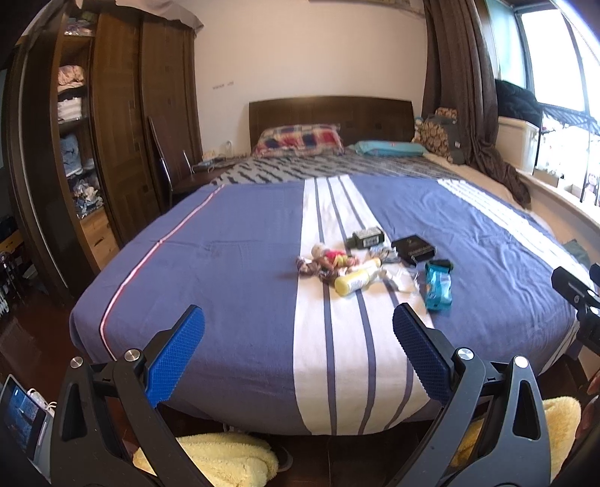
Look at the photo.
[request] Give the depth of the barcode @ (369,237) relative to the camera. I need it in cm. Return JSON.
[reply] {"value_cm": 46.8}
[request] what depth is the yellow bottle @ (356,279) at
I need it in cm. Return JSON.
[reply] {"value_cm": 35.6}
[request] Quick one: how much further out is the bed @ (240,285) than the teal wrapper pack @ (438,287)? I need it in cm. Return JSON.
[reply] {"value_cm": 9.1}
